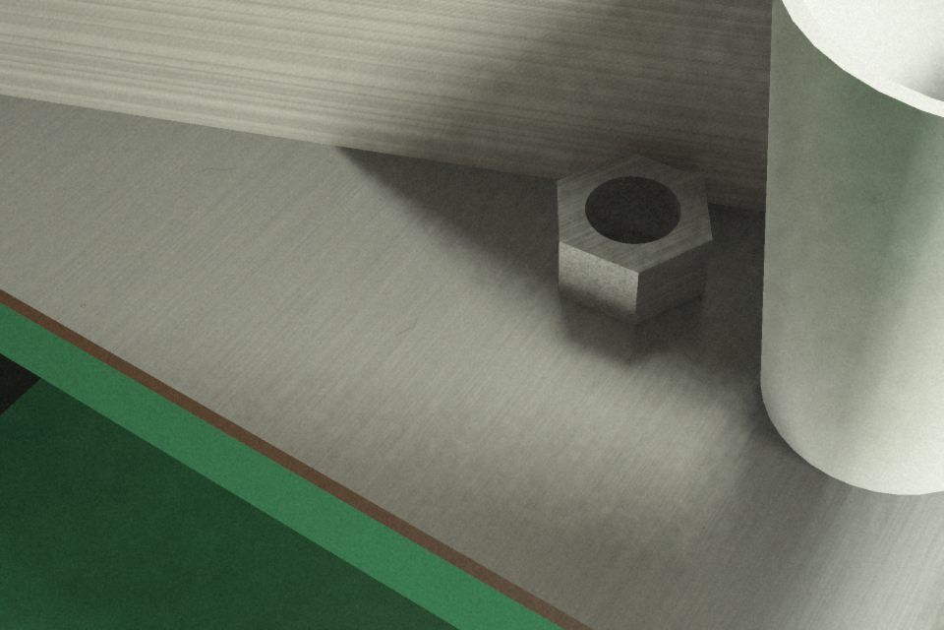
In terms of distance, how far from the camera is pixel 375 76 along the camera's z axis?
301 millimetres

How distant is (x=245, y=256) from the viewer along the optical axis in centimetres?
29.8

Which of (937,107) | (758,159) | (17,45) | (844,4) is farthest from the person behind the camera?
(17,45)

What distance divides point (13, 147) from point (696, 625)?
0.206 metres

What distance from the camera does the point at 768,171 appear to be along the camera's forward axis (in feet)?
0.729

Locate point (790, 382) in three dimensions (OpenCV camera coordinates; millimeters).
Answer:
(60, 13, 244)

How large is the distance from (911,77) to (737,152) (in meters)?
0.055

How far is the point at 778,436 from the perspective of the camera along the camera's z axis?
0.853 ft

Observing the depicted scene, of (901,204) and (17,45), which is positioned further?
(17,45)

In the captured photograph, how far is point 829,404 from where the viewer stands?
23.6 centimetres

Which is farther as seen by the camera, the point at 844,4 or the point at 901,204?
the point at 844,4

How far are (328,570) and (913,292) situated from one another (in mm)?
813

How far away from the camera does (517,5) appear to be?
0.276 meters

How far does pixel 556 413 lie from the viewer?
0.266 m

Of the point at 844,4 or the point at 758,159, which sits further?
the point at 758,159

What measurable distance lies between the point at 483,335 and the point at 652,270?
0.039 meters

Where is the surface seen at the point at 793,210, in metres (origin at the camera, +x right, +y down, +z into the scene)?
(0.052, -0.017, 0.211)

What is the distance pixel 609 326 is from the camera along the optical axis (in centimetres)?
28.0

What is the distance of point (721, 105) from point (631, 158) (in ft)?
0.074

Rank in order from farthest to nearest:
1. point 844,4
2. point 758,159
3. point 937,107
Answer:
point 758,159 → point 844,4 → point 937,107

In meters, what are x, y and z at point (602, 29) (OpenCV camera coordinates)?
(0.028, -0.060, 0.275)

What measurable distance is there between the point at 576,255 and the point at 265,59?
91 millimetres

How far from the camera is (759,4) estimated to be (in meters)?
0.260
